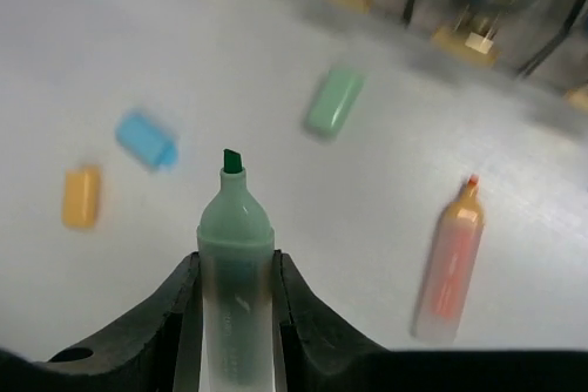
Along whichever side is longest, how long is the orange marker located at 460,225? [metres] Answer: around 0.104m
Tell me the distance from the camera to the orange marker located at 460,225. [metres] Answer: around 0.277m
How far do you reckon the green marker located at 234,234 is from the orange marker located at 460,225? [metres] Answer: around 0.194m
